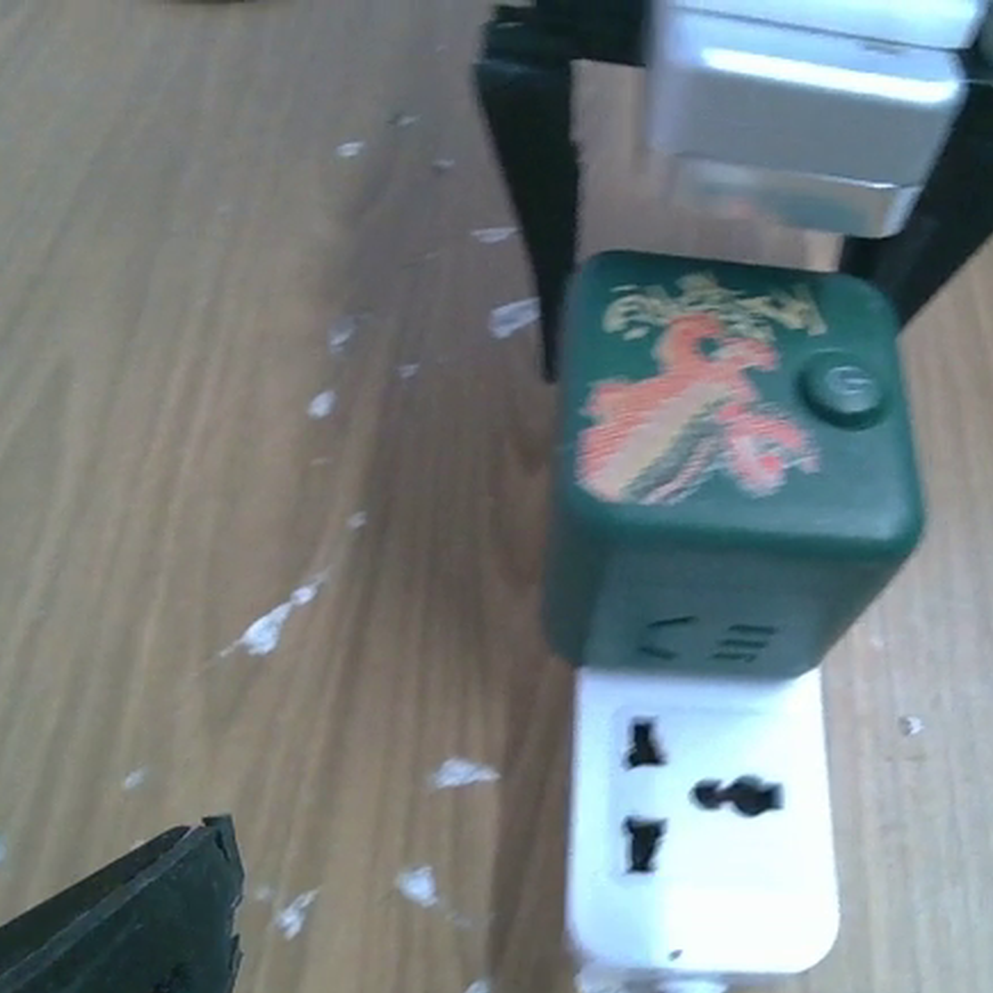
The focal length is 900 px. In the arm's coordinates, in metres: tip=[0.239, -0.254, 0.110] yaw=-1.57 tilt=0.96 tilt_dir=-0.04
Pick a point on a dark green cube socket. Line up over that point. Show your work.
Dark green cube socket: at (738, 491)
Spot straight below the gripper: (600, 950)
Offset right in the picture: about 0.017 m
Offset up in the picture: about 0.055 m
Picture right, in the arm's axes = (cos(yaw), sin(yaw)) = (cos(-1.57), sin(-1.57)) = (0.001, -1.000)
Picture up, in the arm's axes = (-sin(yaw), cos(yaw)) = (1.000, 0.001)
Move = offset right * picture right + offset up * picture up = 0.017 * (0.001, -1.000) + 0.055 * (1.000, 0.001) = (0.055, -0.017) m
Goal = tip + move = (0.239, -0.254) + (0.055, -0.017) = (0.294, -0.271) m
Distance to move = sqrt(0.055^2 + (-0.017)^2) = 0.058 m
Already lined up (within 0.02 m)? 0.058 >= 0.02, so no
